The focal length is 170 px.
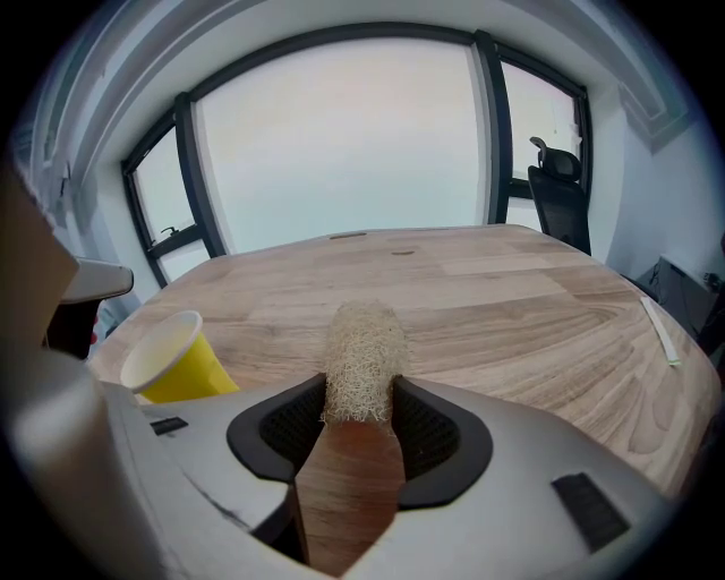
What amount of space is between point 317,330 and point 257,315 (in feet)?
0.341

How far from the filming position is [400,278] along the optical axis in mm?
256

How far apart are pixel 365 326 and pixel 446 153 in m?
0.964

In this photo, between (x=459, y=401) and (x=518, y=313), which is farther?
(x=518, y=313)

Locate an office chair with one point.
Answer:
(555, 170)

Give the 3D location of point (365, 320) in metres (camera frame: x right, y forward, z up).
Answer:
(0.002, 0.114, -0.022)

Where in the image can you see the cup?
[171,356]

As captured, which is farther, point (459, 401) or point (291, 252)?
point (291, 252)

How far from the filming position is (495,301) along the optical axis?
0.580 feet

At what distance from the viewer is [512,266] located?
0.244m

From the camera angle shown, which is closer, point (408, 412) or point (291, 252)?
point (408, 412)

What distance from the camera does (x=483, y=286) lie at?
209mm

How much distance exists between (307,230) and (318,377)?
0.911 m

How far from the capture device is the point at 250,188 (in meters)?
0.755

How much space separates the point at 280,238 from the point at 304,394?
1002mm

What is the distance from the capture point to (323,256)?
0.386 metres

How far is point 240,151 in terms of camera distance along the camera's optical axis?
25.31 inches

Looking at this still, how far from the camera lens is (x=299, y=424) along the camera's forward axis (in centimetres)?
7.2

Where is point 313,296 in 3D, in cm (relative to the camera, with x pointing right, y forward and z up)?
(-7.2, 24.1, -1.2)

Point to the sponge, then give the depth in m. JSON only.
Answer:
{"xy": [365, 341], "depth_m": 0.106}
